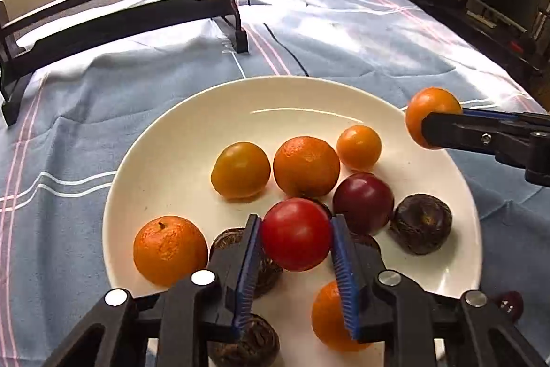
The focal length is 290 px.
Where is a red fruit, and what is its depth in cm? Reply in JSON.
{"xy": [296, 232], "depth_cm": 10.6}
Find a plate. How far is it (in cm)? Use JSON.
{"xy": [187, 125], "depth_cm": 22.0}
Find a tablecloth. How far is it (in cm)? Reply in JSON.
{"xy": [63, 150], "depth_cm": 20.8}
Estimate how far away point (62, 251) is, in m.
0.150
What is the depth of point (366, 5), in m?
0.551
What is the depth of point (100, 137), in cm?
23.6
